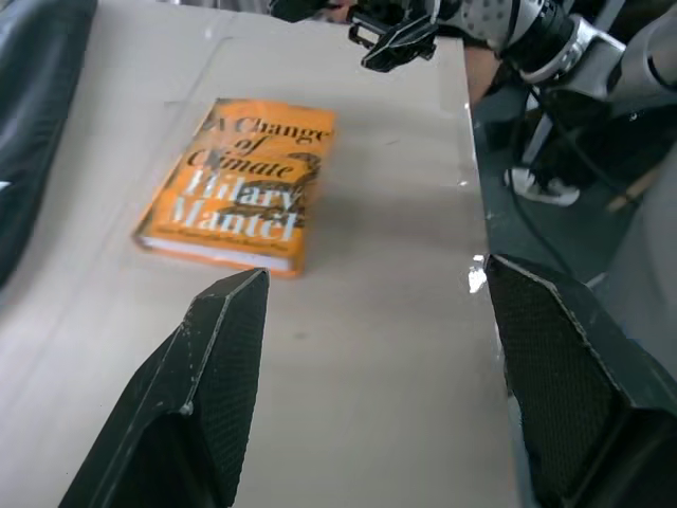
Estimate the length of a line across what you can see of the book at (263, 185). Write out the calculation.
Actual span ≈ 14.4 cm
Edges: (176, 165), (316, 198)
Span in the image = sqrt((316 - 176)^2 + (198 - 165)^2) = 144 px
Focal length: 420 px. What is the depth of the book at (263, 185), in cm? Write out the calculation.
Distance from the camera = focal length * actual span / span in the image = 420 * 14.4 / 144 = 42.0 cm
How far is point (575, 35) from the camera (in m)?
0.362
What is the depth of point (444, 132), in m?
0.534
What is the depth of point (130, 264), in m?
0.381
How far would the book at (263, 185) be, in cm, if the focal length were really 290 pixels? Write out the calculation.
Distance from the camera = focal length * actual span / span in the image = 290 * 14.4 / 144 = 29.0 cm
